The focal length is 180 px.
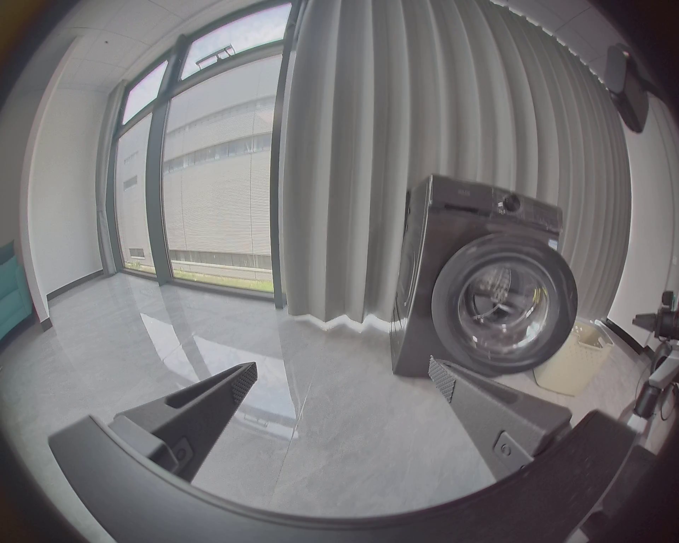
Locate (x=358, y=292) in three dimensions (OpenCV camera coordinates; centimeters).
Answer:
(11.8, 12.3, 106.9)

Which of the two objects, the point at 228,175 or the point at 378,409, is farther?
the point at 228,175

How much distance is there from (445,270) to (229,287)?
5.276ft

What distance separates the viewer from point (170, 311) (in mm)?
1088

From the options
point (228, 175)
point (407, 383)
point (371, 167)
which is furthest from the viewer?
point (228, 175)

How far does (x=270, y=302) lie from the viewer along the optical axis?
4.515ft

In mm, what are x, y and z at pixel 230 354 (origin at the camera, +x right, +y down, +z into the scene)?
(-556, 427, 820)

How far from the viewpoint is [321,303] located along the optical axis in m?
1.10

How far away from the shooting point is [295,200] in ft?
3.11

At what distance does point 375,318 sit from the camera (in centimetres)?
116.4

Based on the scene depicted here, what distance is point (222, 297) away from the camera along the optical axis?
1.38 meters

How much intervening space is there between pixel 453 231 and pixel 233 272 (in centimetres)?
161.1

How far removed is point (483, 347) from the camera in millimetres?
619

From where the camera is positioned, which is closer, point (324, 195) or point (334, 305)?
point (324, 195)

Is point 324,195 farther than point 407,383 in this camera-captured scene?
Yes

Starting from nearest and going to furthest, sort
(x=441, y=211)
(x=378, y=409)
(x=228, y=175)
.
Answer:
1. (x=441, y=211)
2. (x=378, y=409)
3. (x=228, y=175)

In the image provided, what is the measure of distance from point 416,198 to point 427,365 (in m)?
0.70

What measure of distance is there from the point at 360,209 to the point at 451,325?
685 mm

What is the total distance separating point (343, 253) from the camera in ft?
3.39

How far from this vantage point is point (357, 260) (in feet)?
3.33

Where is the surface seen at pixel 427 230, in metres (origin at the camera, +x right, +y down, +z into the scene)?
(0.281, -0.129, 0.537)

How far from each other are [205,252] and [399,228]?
1.61 m

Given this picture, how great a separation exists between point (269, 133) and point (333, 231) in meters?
0.84
